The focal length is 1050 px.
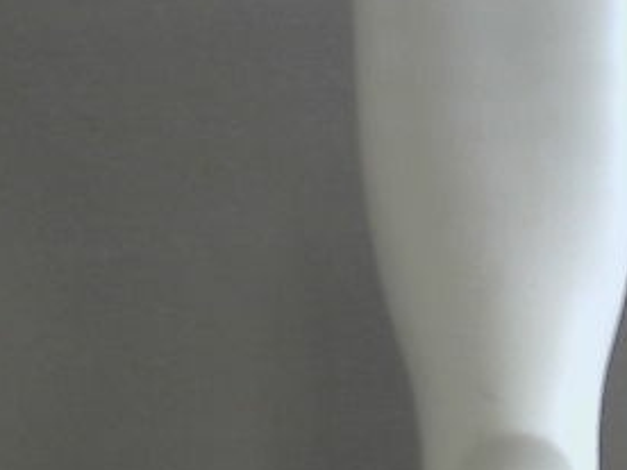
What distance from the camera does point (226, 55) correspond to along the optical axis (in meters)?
0.383

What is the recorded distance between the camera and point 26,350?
38.5cm

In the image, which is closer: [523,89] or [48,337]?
[523,89]

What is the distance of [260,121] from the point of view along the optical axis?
1.251 ft

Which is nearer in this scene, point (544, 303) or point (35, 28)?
point (544, 303)

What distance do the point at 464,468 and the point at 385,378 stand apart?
0.237 meters

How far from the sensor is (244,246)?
0.380 metres

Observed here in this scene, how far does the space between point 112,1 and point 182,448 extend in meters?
0.160

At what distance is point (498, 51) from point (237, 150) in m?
0.242

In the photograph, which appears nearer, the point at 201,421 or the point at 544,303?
the point at 544,303

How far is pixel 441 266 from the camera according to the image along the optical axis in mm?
144

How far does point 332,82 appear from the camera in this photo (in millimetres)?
380

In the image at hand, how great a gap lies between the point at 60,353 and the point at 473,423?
0.270 m

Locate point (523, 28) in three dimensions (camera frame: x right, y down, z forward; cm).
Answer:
(2.9, -2.8, 14.5)

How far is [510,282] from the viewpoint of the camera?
14.1 cm

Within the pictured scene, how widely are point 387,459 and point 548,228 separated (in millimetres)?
245

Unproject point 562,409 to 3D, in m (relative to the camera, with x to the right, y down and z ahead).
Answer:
(0.034, 0.024, 0.139)

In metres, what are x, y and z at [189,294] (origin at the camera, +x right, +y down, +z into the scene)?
(-0.044, 0.021, 0.381)

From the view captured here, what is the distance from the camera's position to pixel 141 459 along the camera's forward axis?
38.0 cm

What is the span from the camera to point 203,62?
1.260ft

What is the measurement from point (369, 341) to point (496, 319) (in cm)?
23.6
